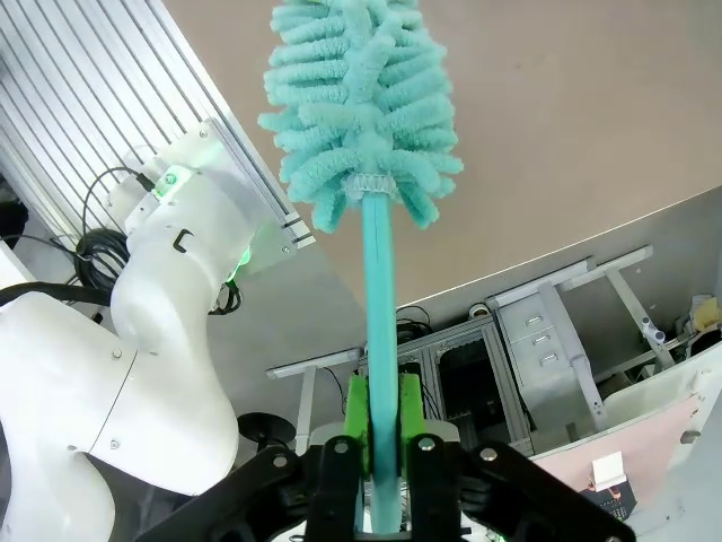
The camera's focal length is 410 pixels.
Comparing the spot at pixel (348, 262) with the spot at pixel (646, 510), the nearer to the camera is the spot at pixel (348, 262).
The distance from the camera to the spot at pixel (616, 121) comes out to 33 cm.
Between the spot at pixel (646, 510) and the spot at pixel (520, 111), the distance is 167 cm.
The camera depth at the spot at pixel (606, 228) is 41 cm.
